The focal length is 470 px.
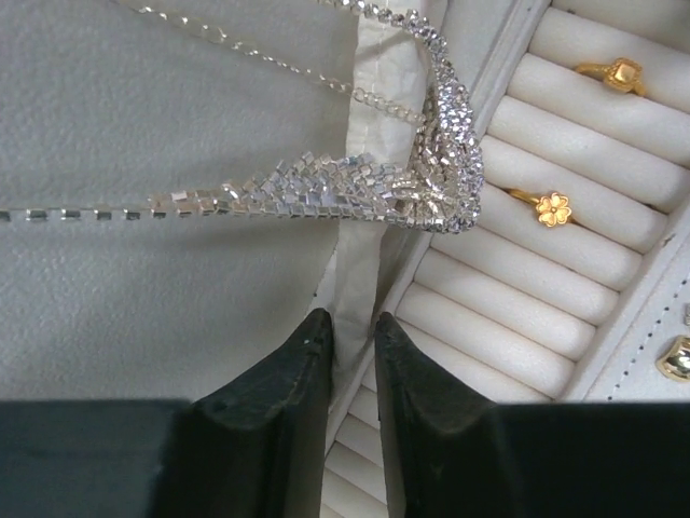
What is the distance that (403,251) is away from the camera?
15.7cm

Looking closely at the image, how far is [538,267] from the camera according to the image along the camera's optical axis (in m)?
0.143

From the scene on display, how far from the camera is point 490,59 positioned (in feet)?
0.419

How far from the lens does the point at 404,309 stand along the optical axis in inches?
6.27

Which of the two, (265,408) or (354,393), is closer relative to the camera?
(265,408)

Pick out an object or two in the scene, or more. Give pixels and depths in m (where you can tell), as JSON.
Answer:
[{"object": "ring rolls", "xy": [548, 275]}, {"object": "gold stud", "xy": [684, 357], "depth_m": 0.124}, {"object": "white fabric strip", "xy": [358, 271], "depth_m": 0.132}]

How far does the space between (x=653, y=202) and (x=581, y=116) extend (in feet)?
0.106

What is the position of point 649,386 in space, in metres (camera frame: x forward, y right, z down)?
(0.129, 0.087, 0.037)

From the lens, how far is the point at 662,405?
3.3 cm

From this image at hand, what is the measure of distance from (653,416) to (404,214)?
89 mm

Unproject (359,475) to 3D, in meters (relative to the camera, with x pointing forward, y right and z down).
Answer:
(0.170, 0.005, 0.079)

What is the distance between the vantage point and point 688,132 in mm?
125

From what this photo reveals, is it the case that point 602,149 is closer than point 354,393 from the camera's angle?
Yes

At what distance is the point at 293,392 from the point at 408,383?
0.068 ft

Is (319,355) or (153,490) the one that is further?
(319,355)

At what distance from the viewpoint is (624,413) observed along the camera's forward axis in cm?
3.2

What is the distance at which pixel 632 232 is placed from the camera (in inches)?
5.20
